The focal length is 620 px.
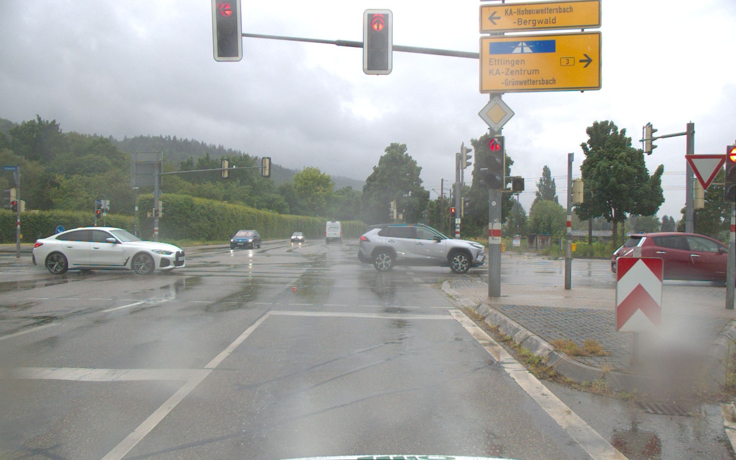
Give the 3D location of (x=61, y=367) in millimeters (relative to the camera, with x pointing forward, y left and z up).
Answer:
(6748, 3412, -1465)

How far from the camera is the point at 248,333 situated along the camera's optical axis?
8.97 m

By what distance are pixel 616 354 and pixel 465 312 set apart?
470cm

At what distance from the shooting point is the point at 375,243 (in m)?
22.0

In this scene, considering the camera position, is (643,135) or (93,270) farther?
(643,135)

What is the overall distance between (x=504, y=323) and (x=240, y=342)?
13.2 ft

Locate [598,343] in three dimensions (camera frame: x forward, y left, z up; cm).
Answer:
(663, -240, -120)

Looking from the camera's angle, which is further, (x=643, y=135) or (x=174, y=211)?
(x=174, y=211)

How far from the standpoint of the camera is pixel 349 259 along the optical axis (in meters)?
22.1

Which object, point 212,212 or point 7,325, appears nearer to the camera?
point 7,325

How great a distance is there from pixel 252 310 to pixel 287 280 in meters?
7.11

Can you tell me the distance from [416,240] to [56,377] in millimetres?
16422

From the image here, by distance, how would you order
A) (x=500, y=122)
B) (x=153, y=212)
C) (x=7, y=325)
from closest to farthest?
(x=7, y=325)
(x=500, y=122)
(x=153, y=212)

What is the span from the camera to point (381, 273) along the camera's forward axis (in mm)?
21890

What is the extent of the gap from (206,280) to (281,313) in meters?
8.18

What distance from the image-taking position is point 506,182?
2045 inches

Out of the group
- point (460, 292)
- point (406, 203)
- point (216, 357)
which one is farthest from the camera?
point (406, 203)

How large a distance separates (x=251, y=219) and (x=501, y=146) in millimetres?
38070

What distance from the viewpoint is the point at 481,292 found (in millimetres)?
14850

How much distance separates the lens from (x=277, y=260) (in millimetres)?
29774

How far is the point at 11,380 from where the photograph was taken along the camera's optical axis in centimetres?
616

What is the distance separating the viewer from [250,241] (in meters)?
49.7

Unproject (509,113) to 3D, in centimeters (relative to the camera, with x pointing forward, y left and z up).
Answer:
(1383, -302, 240)
